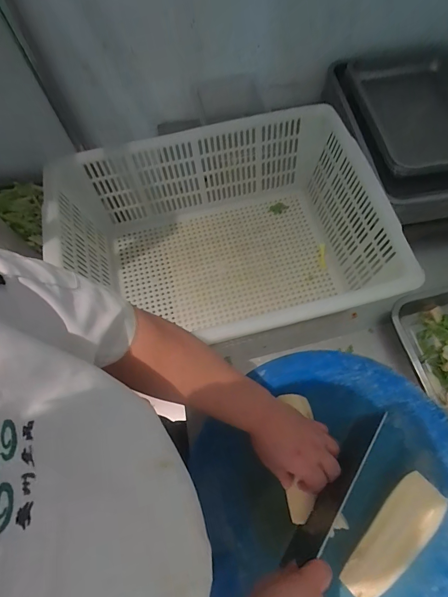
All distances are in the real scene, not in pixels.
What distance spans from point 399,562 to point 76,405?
44.5cm

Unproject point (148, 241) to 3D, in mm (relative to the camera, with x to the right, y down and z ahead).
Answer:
(-167, -126, 747)

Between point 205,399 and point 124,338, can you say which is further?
point 205,399

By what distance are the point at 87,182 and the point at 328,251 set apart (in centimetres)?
50.5

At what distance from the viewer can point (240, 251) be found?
2.449 feet

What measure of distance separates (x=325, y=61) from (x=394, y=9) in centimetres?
16.3

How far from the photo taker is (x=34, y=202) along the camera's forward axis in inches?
36.01

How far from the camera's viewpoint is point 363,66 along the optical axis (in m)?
0.78

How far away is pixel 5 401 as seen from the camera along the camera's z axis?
0.618 ft

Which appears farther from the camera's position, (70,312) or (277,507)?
(277,507)

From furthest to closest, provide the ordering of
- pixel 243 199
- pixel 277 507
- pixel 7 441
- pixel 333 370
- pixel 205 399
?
pixel 243 199
pixel 333 370
pixel 277 507
pixel 205 399
pixel 7 441

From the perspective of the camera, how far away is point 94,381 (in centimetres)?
23.8

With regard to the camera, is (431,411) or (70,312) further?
(431,411)

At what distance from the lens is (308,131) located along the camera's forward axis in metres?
0.66

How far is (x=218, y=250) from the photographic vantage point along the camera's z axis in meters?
0.75

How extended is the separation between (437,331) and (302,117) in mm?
486

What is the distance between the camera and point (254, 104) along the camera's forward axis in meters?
0.92

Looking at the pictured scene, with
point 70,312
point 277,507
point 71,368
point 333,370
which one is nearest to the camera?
point 71,368

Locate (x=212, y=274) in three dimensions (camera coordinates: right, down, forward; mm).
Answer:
(-24, -52, 725)

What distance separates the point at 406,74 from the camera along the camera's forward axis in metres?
0.78

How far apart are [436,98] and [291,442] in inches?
33.10

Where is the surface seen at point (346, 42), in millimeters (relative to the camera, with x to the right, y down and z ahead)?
(286, -596, 783)

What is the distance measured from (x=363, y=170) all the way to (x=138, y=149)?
402 millimetres
